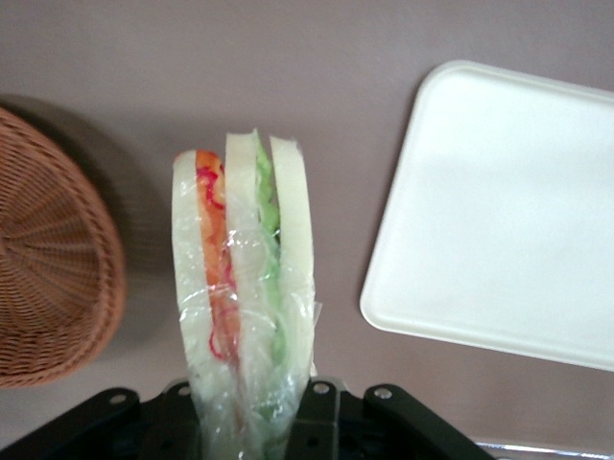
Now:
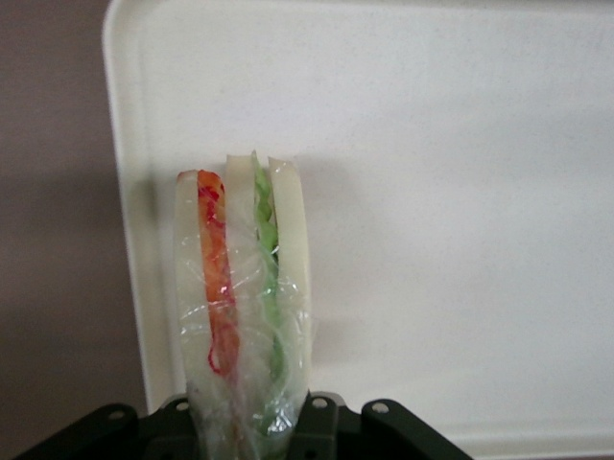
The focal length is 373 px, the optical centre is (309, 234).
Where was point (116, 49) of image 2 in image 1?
[420, 94]
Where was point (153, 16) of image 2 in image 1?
[441, 80]
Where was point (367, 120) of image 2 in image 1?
[532, 154]
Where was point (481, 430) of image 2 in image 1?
[535, 342]
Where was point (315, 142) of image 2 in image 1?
[500, 160]
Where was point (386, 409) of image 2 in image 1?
on the gripper
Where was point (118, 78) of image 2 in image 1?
[415, 108]
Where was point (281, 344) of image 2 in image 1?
moved
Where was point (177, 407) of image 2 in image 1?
on the gripper
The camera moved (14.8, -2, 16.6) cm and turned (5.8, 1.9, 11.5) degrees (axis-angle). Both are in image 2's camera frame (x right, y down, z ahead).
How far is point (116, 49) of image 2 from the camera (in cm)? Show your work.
Same point in image 1: (420, 94)
Lens distortion: small
Without the rotation = (420, 94) rotated by (-5.8, -1.9, -11.5) degrees = (378, 119)
Shift in x = 378 - 116 = 262 px
Pixels from centre = 378 - 309 = 69 px
Depth = (focal length * move right - pixels from centre * move ahead) / shift = (373 * 14.8 - 69 * 16.6) / 262 = (5520.4 - 1145.4) / 262 = 4375 / 262 = 16.7 cm
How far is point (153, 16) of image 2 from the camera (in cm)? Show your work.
Same point in image 1: (441, 80)
Lens distortion: small
Without the rotation = (441, 80) rotated by (-5.8, -1.9, -11.5) degrees = (395, 103)
Shift in x = 395 - 153 = 242 px
Pixels from centre = 395 - 309 = 86 px
Depth = (focal length * move right - pixels from centre * move ahead) / shift = (373 * 14.8 - 86 * 16.6) / 242 = (5520.4 - 1427.6) / 242 = 4092.8 / 242 = 16.9 cm
